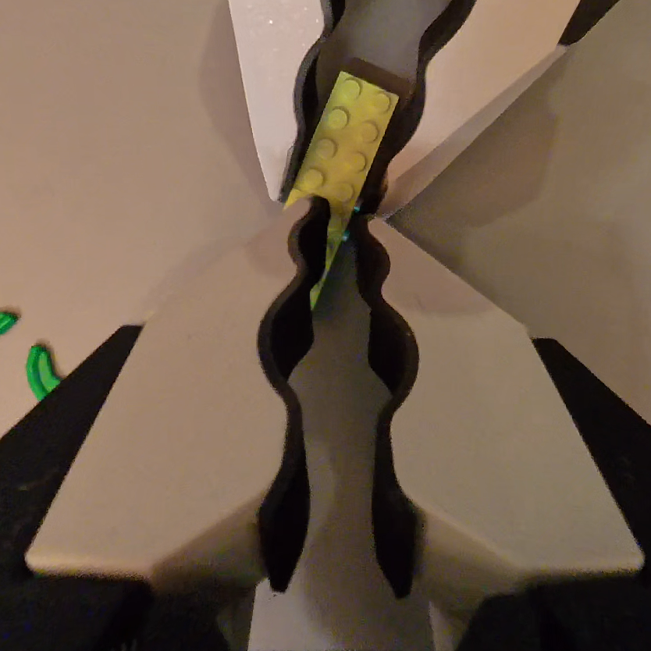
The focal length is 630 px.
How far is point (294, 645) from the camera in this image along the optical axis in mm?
168

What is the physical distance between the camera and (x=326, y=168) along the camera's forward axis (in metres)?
0.153

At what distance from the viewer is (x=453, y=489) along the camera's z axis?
7.4 centimetres

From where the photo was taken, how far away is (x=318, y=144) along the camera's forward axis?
0.151m

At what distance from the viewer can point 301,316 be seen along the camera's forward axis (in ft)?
0.328

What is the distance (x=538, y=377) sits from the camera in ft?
0.287

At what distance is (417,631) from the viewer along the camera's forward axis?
17.0 cm

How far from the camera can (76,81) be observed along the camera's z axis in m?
0.156
